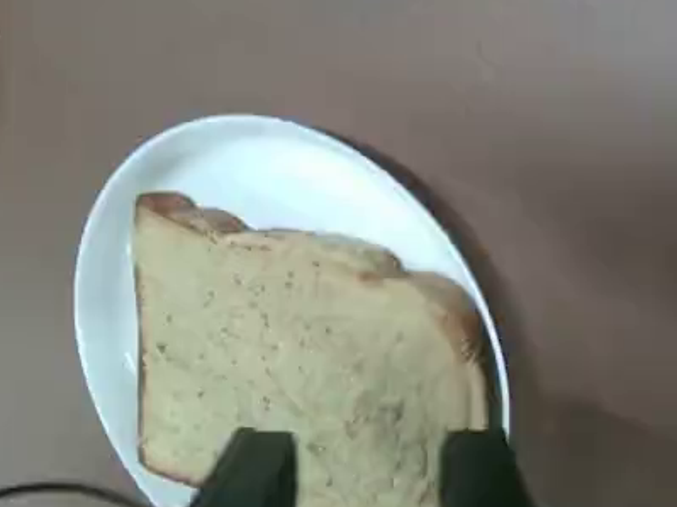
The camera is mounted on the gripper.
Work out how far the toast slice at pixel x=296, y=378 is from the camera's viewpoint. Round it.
9 inches
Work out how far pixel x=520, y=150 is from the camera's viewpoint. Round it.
8 inches
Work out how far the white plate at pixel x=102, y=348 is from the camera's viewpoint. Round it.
11 inches
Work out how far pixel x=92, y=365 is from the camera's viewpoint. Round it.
11 inches
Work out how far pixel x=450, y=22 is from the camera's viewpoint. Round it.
8 inches
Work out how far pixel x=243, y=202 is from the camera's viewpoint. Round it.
10 inches
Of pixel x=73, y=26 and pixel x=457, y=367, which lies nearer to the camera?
pixel x=457, y=367
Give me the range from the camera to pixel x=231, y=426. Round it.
10 inches
